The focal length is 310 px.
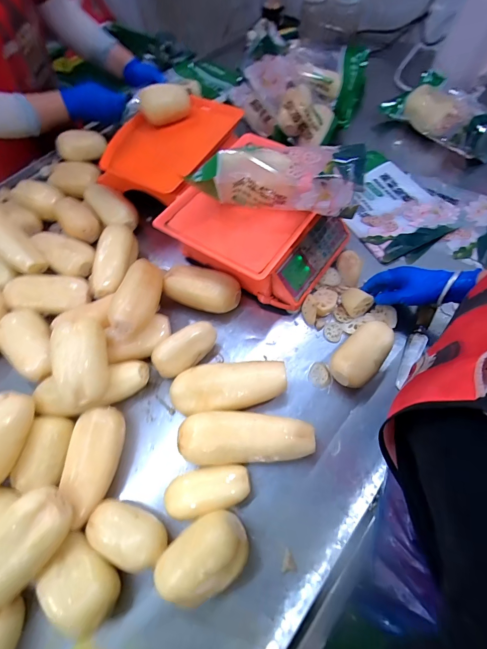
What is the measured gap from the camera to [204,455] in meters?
0.44

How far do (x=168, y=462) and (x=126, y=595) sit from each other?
0.551 ft

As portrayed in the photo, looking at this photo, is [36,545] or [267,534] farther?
[267,534]

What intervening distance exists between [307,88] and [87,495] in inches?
33.42

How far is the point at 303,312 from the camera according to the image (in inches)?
23.05

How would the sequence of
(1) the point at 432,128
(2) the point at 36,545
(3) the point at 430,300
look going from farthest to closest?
(1) the point at 432,128
(3) the point at 430,300
(2) the point at 36,545

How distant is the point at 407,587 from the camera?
36.2cm

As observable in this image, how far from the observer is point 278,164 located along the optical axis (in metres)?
0.48

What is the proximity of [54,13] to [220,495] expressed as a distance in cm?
105.4

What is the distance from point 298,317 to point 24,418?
463mm

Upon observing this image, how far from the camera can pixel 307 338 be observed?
574 millimetres

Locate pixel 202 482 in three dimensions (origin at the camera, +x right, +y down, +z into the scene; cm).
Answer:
(-5.6, 22.0, 43.8)

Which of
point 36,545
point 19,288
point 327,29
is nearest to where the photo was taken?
point 36,545

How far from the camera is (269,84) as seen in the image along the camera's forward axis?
61.3cm

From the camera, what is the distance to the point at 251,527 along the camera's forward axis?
449mm

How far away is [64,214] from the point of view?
62.9cm

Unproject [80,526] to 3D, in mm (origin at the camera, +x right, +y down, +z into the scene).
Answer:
(-226, 280, 439)

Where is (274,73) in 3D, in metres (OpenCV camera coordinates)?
(0.059, -0.473, 0.589)

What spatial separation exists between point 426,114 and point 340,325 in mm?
582

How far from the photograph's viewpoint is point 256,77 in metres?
0.60

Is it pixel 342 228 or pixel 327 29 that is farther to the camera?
pixel 327 29

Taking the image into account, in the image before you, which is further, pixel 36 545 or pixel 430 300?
pixel 430 300

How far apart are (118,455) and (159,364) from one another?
151 mm
